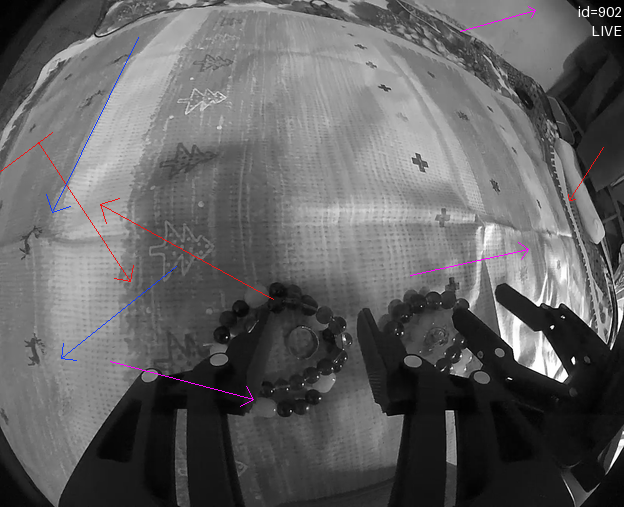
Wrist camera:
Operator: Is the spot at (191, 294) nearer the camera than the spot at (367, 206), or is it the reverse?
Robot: the spot at (191, 294)
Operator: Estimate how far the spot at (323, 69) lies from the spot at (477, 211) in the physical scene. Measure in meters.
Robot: 0.222 meters
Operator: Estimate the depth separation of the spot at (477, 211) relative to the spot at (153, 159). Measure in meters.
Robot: 0.065 meters
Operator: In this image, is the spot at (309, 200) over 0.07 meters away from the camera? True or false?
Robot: true
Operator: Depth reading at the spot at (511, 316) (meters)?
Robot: 0.181 meters
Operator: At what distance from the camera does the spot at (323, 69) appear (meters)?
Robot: 0.203 meters
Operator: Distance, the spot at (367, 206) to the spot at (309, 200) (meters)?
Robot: 0.041 meters
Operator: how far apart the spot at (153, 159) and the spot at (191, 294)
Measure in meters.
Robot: 0.102 meters
